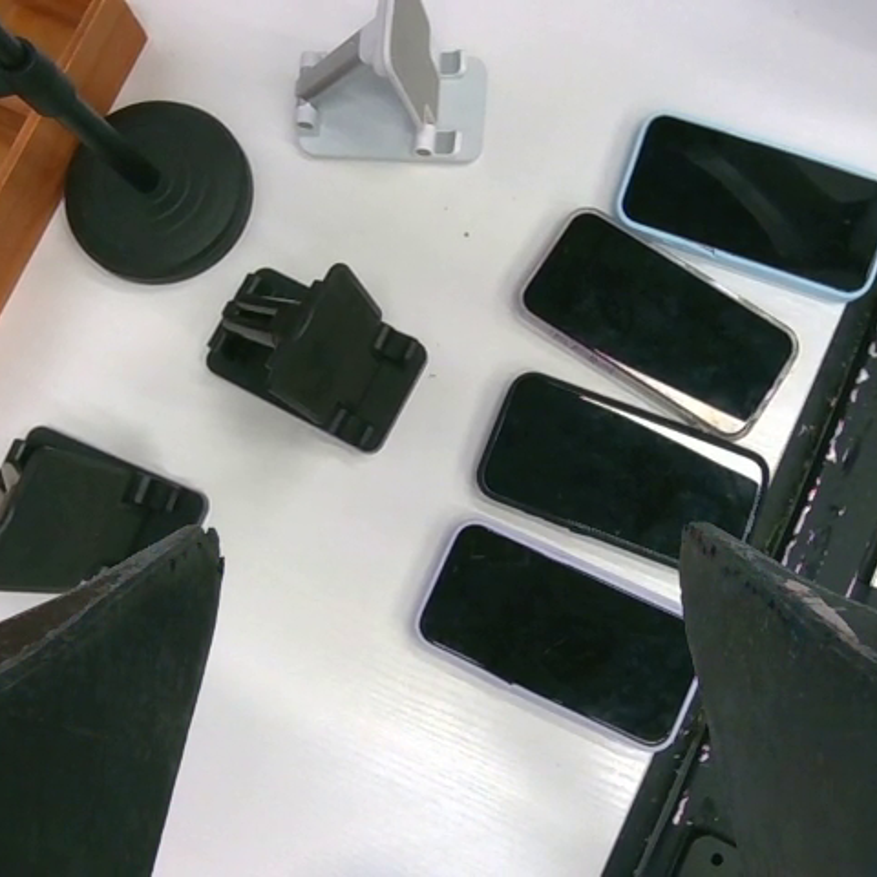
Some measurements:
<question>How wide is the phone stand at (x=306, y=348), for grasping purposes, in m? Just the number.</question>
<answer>0.070</answer>
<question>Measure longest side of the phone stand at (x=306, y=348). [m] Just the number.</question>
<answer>0.108</answer>
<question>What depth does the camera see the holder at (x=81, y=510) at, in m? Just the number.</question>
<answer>0.388</answer>
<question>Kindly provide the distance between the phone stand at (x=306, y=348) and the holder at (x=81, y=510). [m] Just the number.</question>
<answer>0.141</answer>
